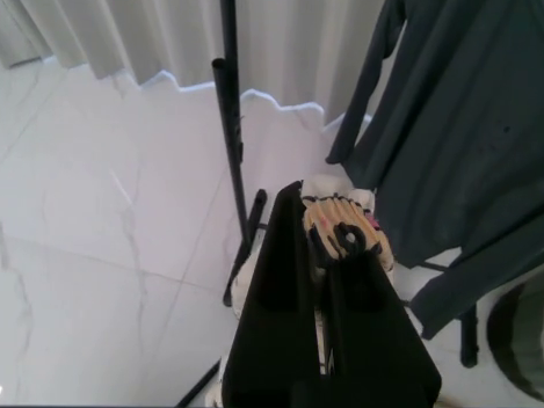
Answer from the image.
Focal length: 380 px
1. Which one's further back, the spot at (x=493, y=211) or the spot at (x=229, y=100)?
It's the spot at (x=229, y=100).
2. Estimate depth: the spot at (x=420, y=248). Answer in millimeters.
About 793 millimeters from the camera.
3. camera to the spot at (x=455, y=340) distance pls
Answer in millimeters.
Somewhere near 1109 millimeters.
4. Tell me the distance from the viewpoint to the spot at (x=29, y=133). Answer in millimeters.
About 1408 millimeters.
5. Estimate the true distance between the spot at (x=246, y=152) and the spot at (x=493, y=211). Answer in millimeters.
roughly 988 millimeters
